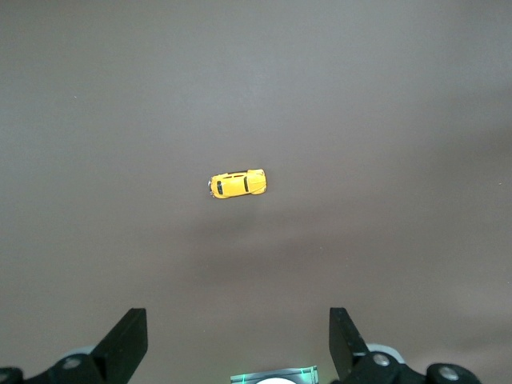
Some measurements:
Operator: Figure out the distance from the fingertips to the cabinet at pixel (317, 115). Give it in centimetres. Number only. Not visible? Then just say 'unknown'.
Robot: unknown
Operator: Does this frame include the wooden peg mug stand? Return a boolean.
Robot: false
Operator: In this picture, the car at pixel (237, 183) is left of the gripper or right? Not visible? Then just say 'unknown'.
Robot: left
